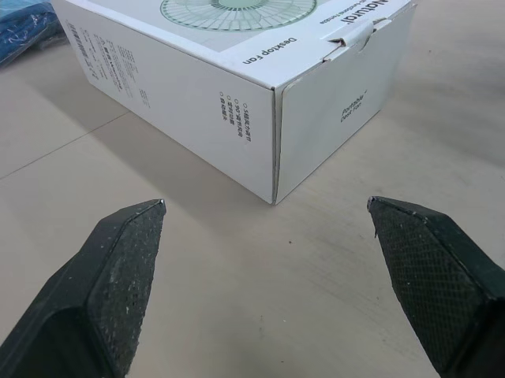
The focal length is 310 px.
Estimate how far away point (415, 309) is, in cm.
7.7
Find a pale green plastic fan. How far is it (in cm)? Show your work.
Pixel: (209, 15)
Edges: (164, 15), (305, 15)
Apparent size = 305 − 164 = 141 px
Actual size ≈ 8.7 cm
Distance = focal length × actual size / apparent size = 310 × 8.7 / 141 = 19.1 cm
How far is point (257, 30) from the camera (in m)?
0.175
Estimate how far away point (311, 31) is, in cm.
17.0
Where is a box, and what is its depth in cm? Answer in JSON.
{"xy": [262, 86], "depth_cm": 13.8}
